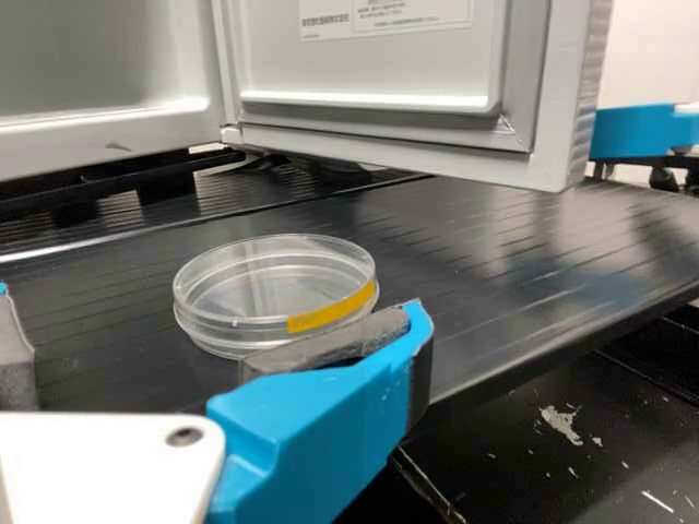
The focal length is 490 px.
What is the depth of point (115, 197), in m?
0.469
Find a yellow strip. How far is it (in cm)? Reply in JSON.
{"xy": [309, 321], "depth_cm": 19.3}
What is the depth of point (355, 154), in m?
0.360
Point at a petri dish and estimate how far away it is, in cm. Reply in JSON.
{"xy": [258, 294], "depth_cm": 23.5}
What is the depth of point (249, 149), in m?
0.506
